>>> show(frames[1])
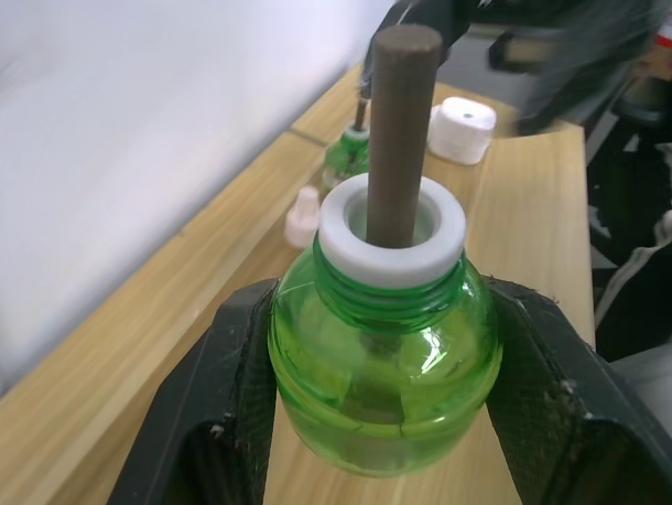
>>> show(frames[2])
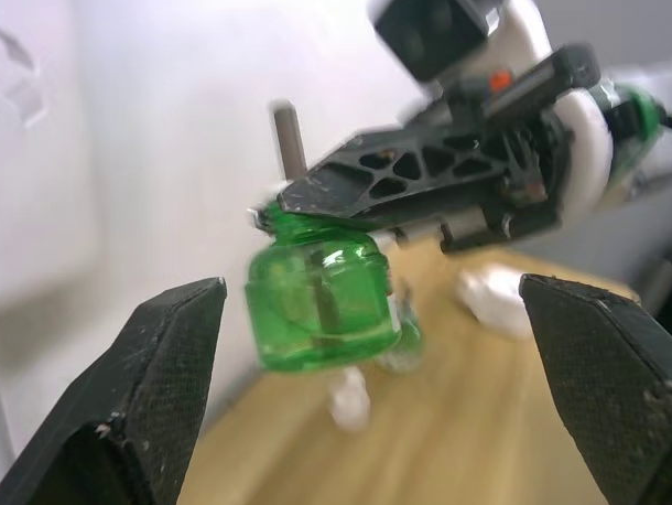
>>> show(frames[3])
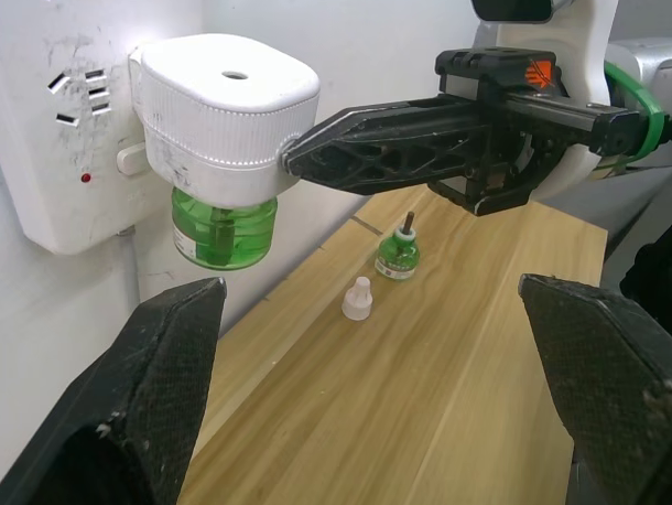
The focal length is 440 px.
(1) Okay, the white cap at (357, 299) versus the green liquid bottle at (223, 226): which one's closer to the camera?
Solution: The green liquid bottle
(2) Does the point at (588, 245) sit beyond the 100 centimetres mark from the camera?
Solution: No
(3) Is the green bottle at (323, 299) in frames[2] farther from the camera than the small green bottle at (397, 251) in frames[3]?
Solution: No
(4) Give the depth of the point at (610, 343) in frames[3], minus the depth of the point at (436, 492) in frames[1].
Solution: -12.8 centimetres
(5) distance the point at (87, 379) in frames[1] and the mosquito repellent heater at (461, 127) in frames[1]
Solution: 34.5 centimetres
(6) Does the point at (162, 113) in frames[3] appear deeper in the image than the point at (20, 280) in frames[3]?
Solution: No
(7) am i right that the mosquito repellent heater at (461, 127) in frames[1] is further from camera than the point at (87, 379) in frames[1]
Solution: Yes
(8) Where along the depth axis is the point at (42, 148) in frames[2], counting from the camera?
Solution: 15.4 centimetres
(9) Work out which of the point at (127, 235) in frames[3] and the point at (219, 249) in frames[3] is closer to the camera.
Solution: The point at (219, 249) in frames[3]
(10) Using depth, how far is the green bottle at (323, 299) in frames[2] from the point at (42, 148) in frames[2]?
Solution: 11.9 centimetres
